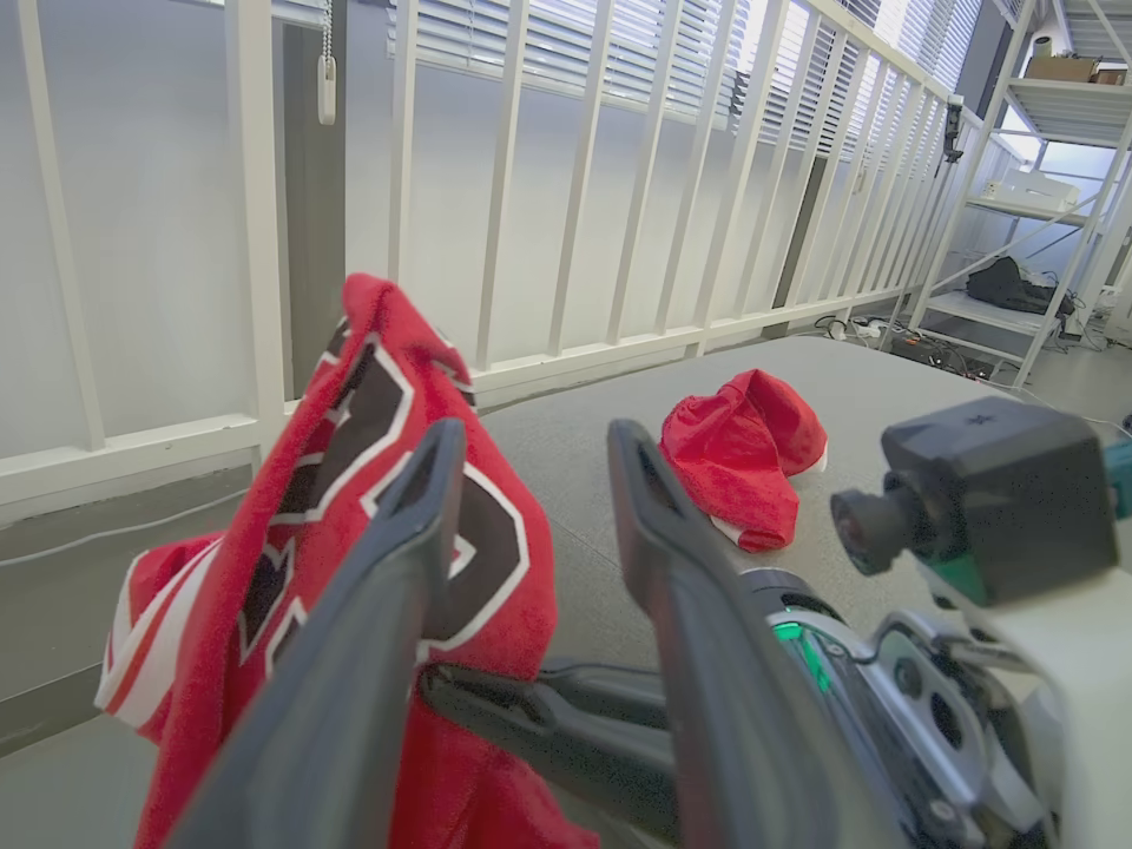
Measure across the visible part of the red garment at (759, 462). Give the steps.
Actual size: about 12.8 cm
Edge pixels: (696, 396), (798, 503)
Apparent size = sqrt((798 - 696)^2 + (503 - 396)^2) = 148 px
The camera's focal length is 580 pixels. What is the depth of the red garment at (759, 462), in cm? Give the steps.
Depth = focal length * actual size / apparent size = 580 * 12.8 / 148 = 50.2 cm
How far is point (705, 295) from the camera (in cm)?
162.3
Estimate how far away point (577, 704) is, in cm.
13.0
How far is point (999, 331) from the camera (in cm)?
300.9
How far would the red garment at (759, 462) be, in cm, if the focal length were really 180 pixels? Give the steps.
Depth = focal length * actual size / apparent size = 180 * 12.8 / 148 = 15.6 cm
